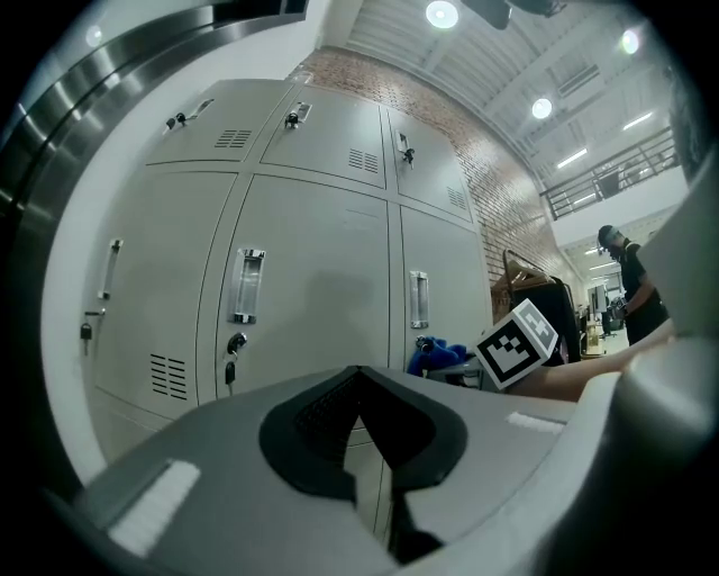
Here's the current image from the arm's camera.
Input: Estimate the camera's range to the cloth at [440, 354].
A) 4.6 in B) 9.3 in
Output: B
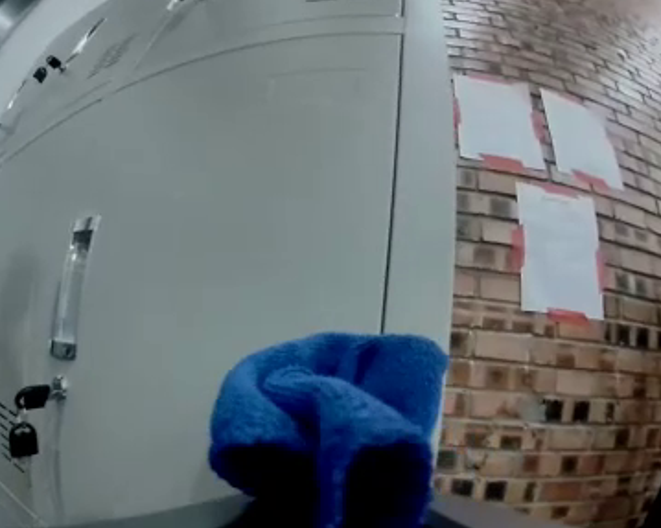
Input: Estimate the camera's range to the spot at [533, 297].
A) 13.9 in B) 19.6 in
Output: B
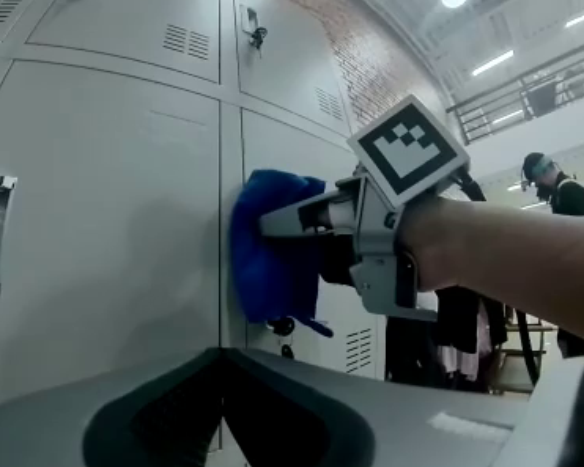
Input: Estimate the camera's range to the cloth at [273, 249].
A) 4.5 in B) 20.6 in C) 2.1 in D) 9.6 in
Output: D
